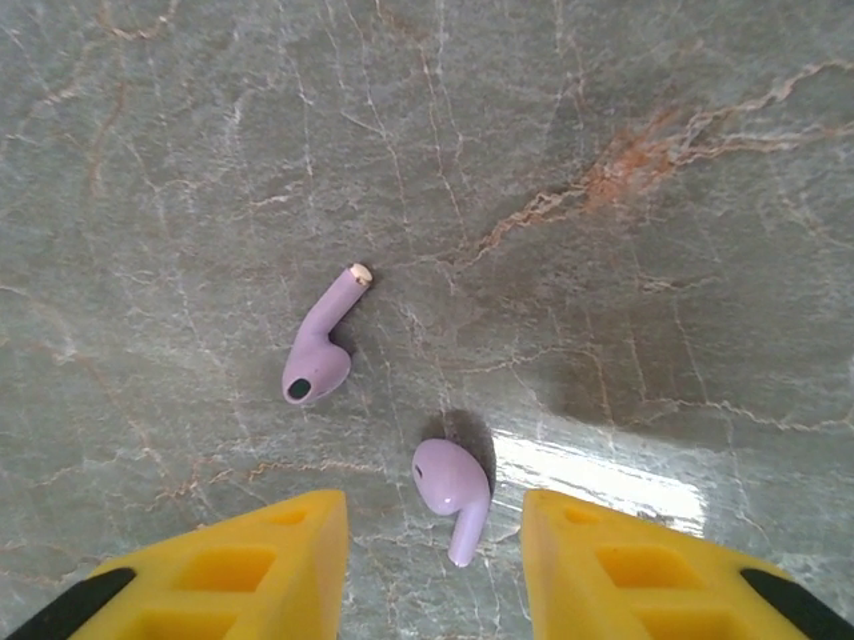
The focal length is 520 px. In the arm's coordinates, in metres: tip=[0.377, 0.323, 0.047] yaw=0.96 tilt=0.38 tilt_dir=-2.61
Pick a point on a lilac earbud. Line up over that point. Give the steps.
Lilac earbud: at (315, 372)
Where the gripper would land: (470, 446)
Error right in the image ≈ -0.031 m
Error up in the image ≈ 0.018 m
Image right, in the arm's axes = (cos(yaw), sin(yaw)) = (cos(0.96), sin(0.96)) = (0.574, 0.819)
Image up, in the arm's axes = (-sin(yaw), cos(yaw)) = (-0.819, 0.574)
Move = error right × image right + error up × image up = -0.031 × (0.574, 0.819) + 0.018 × (-0.819, 0.574) = (-0.033, -0.015) m
Target = tip + move = (0.377, 0.323) + (-0.033, -0.015) = (0.344, 0.308) m
Length of the move = √((-0.033)² + (-0.015)²) = 0.036 m
Lined up to begin with (within 0.02 m)? 0.036 ≥ 0.02, so no
